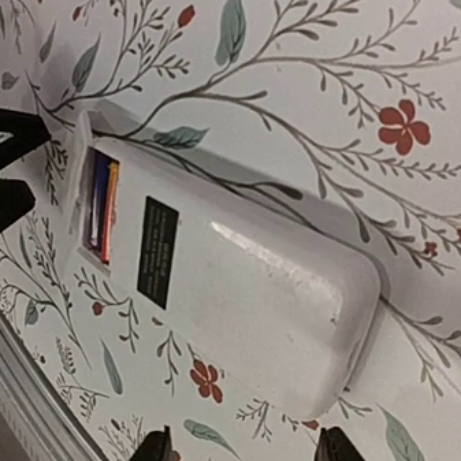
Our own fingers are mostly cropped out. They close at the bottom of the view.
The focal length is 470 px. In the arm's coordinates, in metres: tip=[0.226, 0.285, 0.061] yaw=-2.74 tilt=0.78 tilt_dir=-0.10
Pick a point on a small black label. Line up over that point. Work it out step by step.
Small black label: pixel (160, 219)
Spot straight below the gripper: (326, 393)
Error right in the image: about -0.061 m
Error up in the image: about 0.045 m
Image right, in the arm's axes = (cos(yaw), sin(yaw)) = (cos(-2.74), sin(-2.74)) = (-0.920, -0.391)
Image up, in the arm's axes = (-sin(yaw), cos(yaw)) = (0.391, -0.920)
Move = error right * image right + error up * image up = -0.061 * (-0.920, -0.391) + 0.045 * (0.391, -0.920) = (0.074, -0.018) m
New position = tip + move = (0.226, 0.285) + (0.074, -0.018) = (0.300, 0.267) m
Distance to move = sqrt(0.074^2 + (-0.018)^2) = 0.076 m
Lined up to begin with (within 0.02 m)? 0.076 >= 0.02, so no
